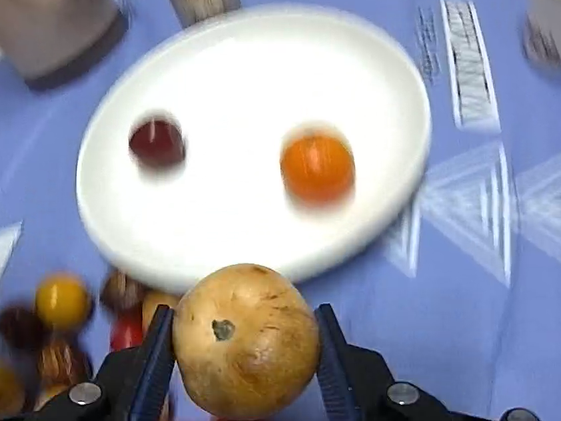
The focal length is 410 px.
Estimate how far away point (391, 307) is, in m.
0.215
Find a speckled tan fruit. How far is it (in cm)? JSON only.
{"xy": [246, 334], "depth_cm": 9.8}
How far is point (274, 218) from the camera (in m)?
0.259
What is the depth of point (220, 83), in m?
0.340
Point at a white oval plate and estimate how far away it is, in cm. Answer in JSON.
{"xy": [250, 75], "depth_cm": 33.5}
